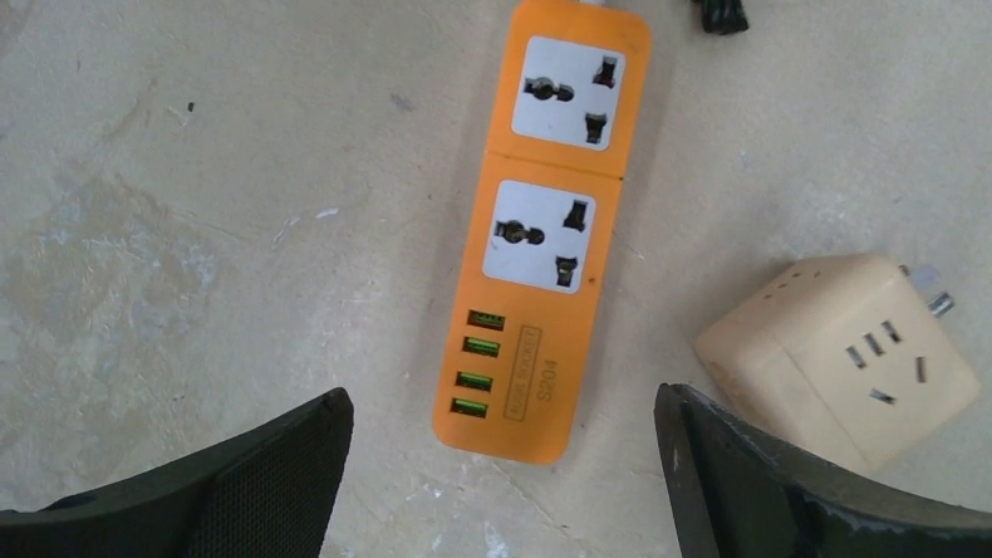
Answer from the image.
In this picture, the beige cube adapter at (836, 367) is positioned, with respect to the orange socket strip at (578, 44), to the right.
the on-screen vertical direction for getting the beige cube adapter at (836, 367) to the orange socket strip at (578, 44) is up
